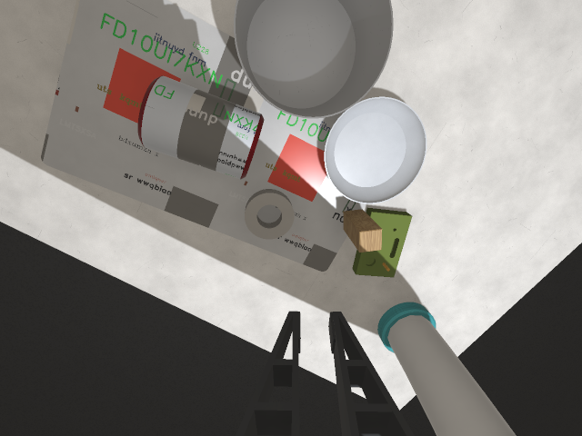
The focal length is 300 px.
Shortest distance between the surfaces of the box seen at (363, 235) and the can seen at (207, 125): 141 millimeters
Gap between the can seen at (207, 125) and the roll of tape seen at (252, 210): 33 millimeters
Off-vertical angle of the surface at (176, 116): 77°
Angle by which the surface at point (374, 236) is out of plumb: 90°
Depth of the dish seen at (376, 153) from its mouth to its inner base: 19 millimeters
